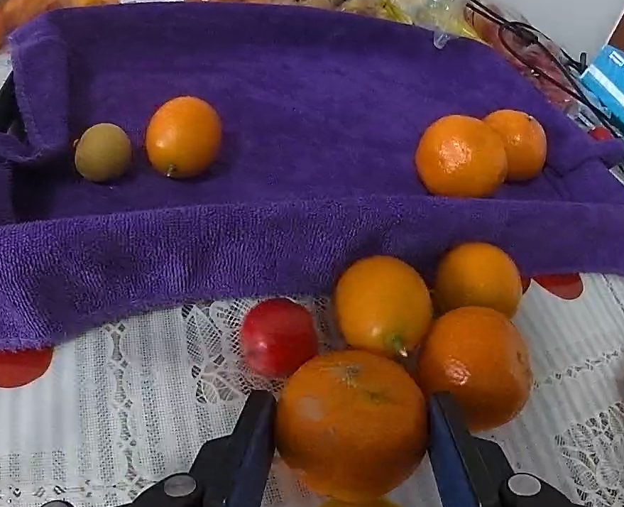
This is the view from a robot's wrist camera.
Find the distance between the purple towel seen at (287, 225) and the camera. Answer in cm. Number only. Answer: 13
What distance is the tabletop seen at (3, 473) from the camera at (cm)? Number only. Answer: 9
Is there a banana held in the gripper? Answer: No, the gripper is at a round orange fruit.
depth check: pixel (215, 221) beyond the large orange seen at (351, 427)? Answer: yes
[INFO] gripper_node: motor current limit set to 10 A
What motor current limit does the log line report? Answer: The log line reports a motor current limit of 10 A.
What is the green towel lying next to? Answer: The towel is purple; it's by some fruit.
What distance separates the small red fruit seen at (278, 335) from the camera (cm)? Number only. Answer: 13
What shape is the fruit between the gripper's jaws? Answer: Round, slightly flattened
